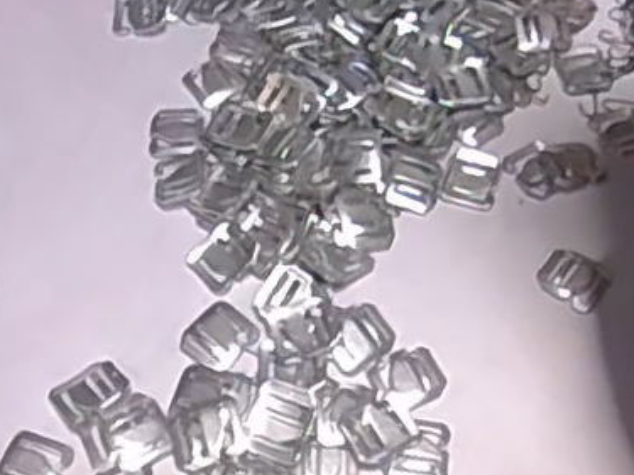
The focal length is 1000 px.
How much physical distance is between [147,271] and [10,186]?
9.9 centimetres

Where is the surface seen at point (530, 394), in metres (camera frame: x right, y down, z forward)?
(0.106, 0.079, 0.496)

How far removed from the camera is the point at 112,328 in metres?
0.511

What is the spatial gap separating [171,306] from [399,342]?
12.0 cm

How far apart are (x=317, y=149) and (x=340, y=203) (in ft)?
0.109

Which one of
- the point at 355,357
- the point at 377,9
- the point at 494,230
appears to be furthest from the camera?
the point at 377,9

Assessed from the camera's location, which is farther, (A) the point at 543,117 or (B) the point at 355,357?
(A) the point at 543,117

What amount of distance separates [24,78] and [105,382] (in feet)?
0.704

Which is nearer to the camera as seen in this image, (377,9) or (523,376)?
(523,376)

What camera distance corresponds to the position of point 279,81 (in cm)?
58.0

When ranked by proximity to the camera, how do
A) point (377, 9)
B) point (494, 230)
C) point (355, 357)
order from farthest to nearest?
point (377, 9)
point (494, 230)
point (355, 357)

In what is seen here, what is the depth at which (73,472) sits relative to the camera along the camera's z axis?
1.544 feet

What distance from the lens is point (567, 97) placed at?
0.604m

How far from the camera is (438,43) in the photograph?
0.610 m

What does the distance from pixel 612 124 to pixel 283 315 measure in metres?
0.236

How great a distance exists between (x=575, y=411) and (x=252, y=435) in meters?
0.159

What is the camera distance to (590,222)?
554 mm

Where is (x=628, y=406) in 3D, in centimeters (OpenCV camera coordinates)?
(15.4, 8.4, 49.1)

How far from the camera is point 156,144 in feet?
1.886

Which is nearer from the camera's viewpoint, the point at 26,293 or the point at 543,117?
the point at 26,293

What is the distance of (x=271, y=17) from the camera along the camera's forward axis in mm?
622

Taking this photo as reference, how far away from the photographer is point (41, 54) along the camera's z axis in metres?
0.614

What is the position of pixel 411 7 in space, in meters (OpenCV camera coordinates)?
(0.059, -0.144, 0.624)
